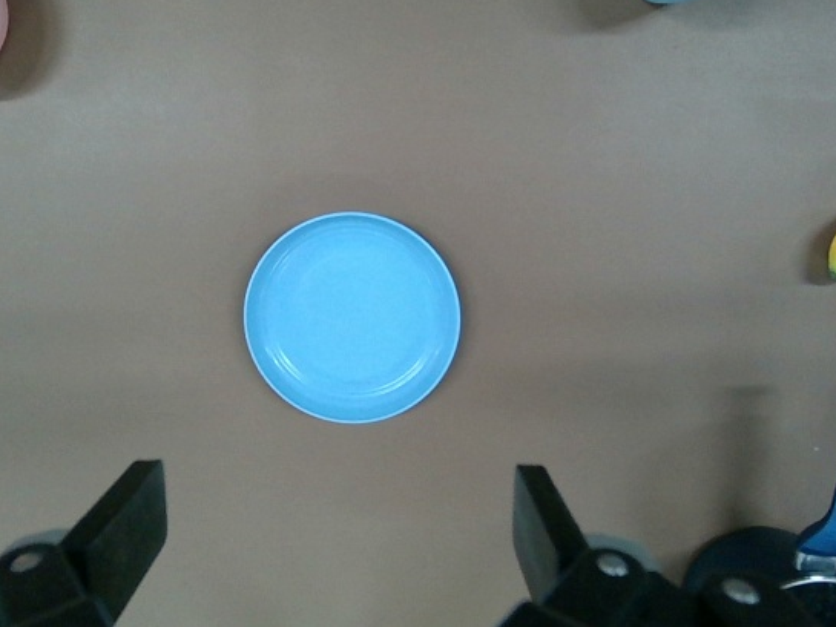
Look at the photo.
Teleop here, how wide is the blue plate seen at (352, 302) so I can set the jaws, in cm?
Close to 20 cm.
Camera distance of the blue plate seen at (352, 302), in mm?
Somewhere near 564 mm.
